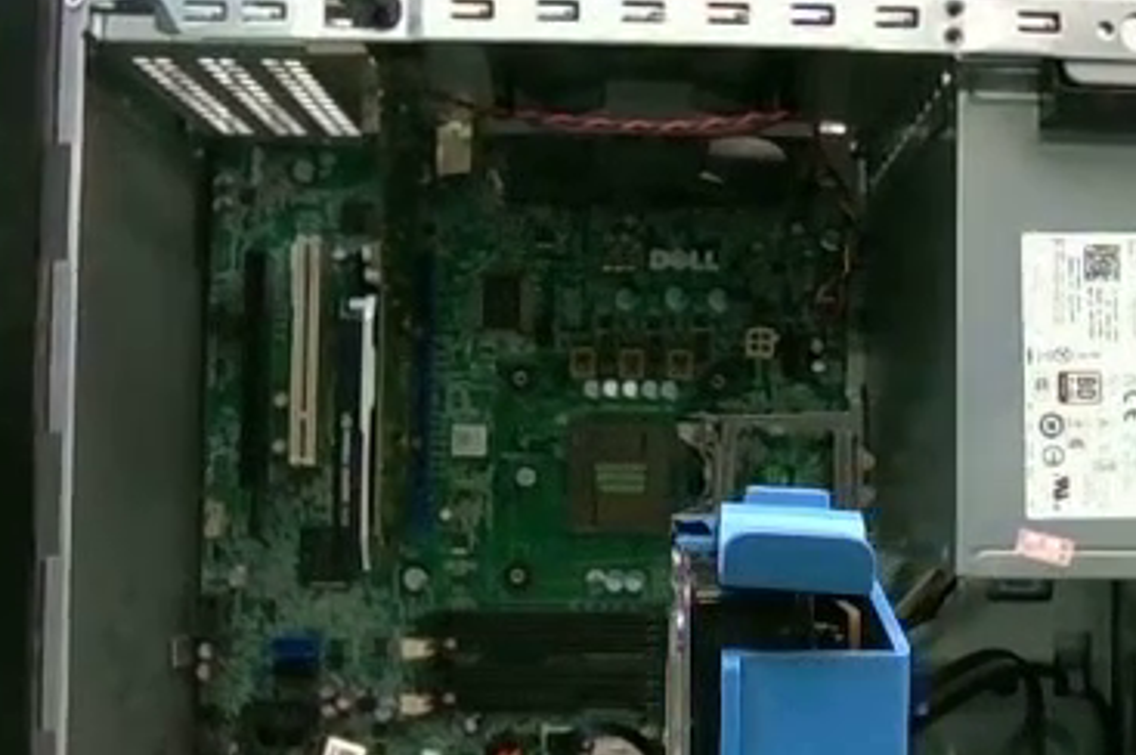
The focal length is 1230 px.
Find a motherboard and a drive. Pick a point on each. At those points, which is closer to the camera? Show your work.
Motherboard: pixel (577, 456), depth ≈ 46.4 cm
Drive: pixel (812, 734), depth ≈ 12.7 cm
Compare the depths: 12.7 < 46.4
Answer: drive
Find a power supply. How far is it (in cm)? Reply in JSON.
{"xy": [1100, 375], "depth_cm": 33.1}
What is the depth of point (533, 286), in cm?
46.7
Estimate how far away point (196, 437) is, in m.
0.46
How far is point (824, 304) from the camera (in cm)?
47.0
